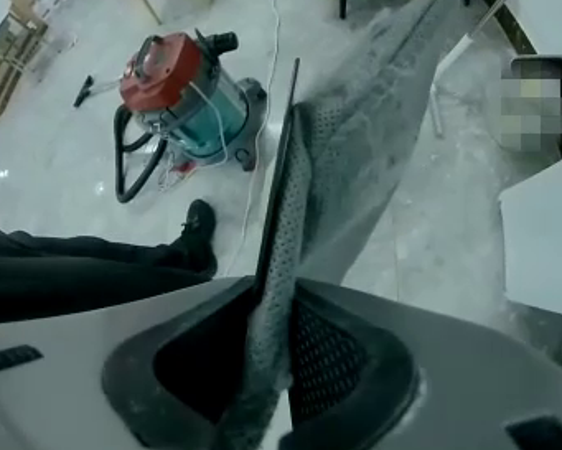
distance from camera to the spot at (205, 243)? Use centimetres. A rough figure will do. Depth: 86 cm.
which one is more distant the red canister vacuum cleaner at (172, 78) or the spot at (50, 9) The spot at (50, 9) is deeper.
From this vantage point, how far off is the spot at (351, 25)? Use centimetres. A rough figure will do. Somewhere near 79 cm.
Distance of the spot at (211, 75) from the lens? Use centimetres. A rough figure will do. It's about 56 cm away.
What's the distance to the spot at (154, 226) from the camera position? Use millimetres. Its depth is about 957 mm.
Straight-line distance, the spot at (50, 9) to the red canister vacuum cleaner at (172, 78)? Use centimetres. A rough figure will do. They're about 463 cm apart.
